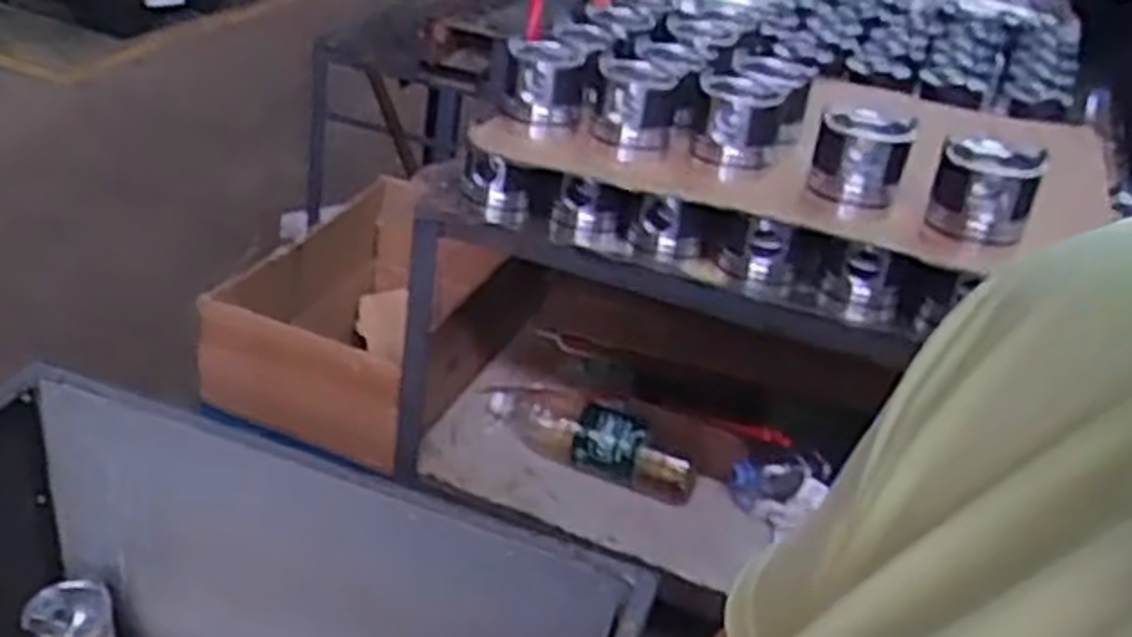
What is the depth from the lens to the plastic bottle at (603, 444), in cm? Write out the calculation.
Edges: (488, 399), (696, 477)
Actual size across the view ≈ 33.9 cm
Size in the image = √((696 - 488)² + (477 - 399)²) = 222 px
Focal length ≈ 1090 px
Depth = focal length × actual size / size in the image = 1090 × 33.9 / 222 = 166.4 cm
